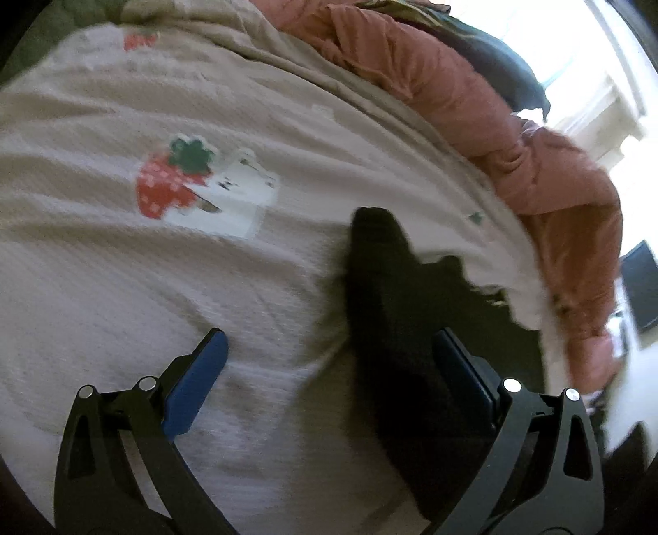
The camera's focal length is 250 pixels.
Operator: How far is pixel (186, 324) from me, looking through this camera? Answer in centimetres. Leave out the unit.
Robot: 10.0
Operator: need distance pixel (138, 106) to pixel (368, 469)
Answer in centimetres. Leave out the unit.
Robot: 28.4
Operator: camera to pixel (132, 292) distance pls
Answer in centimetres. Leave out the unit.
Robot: 9.1
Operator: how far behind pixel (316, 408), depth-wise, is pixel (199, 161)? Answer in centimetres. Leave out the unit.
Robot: 2.5
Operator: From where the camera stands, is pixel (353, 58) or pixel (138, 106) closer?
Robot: pixel (138, 106)
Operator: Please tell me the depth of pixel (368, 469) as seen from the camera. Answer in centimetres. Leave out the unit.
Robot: 10.9
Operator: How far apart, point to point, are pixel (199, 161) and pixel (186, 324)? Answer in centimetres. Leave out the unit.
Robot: 10.3
